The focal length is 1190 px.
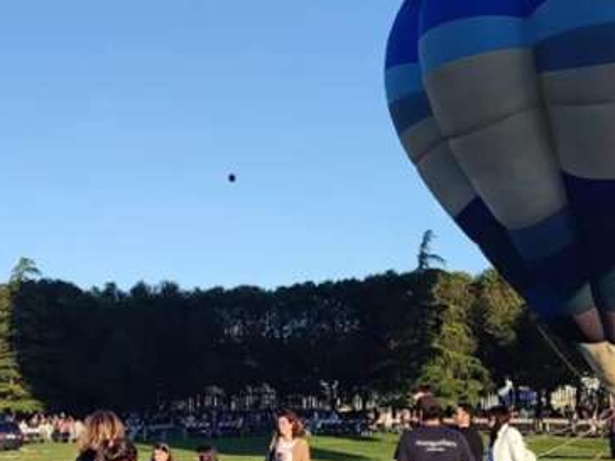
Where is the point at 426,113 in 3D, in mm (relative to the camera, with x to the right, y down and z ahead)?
(2694, -2637, 27000)

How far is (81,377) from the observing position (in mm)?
73783

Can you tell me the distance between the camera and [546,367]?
6317cm

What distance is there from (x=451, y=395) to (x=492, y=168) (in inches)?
1203

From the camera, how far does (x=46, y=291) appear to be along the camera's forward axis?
251ft

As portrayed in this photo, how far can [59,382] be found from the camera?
7477 cm

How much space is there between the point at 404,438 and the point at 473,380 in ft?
154

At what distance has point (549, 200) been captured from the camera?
2508cm

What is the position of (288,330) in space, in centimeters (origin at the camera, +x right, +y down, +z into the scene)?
(-128, 655, 7842)

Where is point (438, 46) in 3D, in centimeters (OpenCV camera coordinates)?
(277, -389, 2522)

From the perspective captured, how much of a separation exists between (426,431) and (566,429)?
42.9 m

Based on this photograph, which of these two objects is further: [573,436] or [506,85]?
[573,436]

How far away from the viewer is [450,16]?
2503 centimetres

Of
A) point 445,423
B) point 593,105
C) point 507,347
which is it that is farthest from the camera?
point 507,347

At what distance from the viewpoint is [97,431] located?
26.4 ft

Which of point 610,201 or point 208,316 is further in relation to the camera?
point 208,316

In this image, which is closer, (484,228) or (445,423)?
(445,423)

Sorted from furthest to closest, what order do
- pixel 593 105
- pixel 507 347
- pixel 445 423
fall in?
pixel 507 347, pixel 593 105, pixel 445 423

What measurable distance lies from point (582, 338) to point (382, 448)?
1835 cm

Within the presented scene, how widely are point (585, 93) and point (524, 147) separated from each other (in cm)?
178

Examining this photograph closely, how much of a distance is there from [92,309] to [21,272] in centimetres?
621

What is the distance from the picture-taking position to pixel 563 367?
2416 inches

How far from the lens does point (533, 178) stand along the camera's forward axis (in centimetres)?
2494
